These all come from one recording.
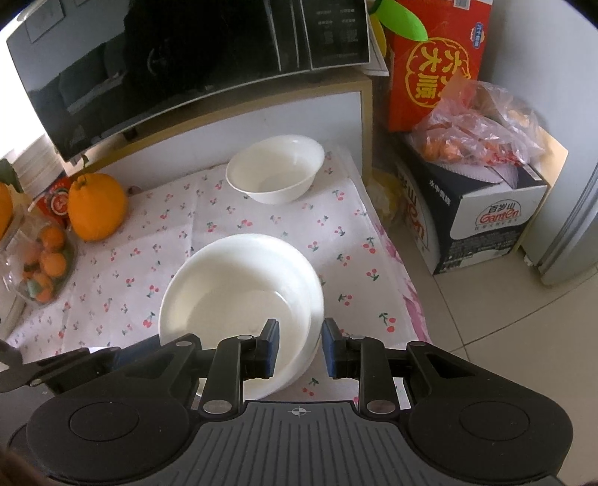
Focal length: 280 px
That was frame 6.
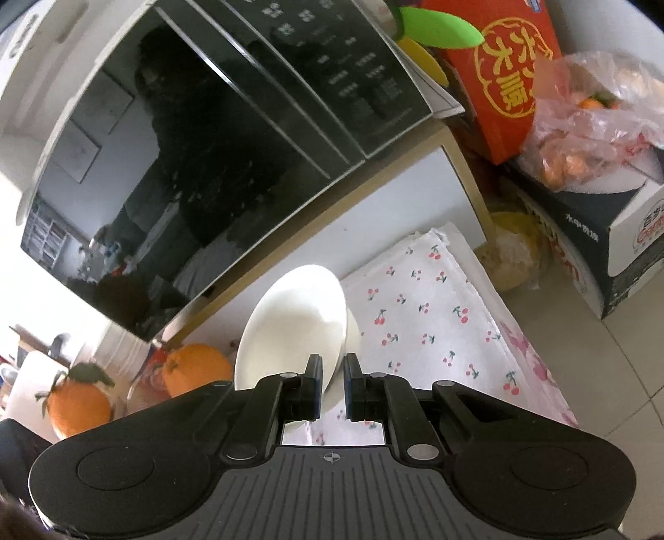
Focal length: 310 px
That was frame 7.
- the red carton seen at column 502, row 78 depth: 33.5 cm.
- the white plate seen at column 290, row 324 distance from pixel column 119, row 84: 25.6 cm.
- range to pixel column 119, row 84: 17.7 cm.
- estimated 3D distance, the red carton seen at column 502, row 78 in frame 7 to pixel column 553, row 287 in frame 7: 39.7 cm.
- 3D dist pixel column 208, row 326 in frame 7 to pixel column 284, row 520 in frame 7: 45.1 cm.
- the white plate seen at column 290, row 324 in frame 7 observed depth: 20.6 cm.
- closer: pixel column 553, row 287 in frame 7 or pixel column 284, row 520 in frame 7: Pixel column 284, row 520 in frame 7.
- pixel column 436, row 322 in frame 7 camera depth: 27.7 cm.
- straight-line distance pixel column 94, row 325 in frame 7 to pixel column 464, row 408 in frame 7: 56.2 cm.
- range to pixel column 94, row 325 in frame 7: 41.4 cm.
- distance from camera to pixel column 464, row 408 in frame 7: 7.2 cm.
